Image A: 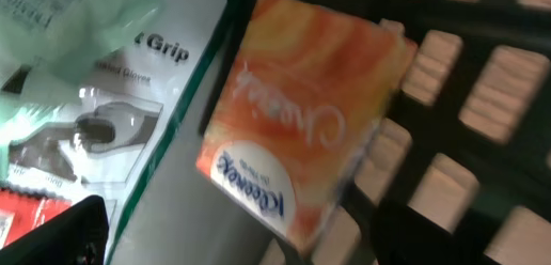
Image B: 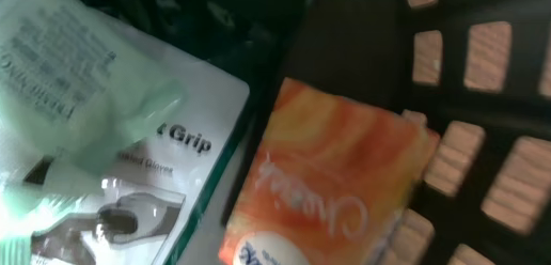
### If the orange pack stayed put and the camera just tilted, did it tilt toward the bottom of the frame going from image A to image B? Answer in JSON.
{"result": "no"}

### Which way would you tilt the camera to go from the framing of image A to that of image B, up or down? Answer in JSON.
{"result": "up"}

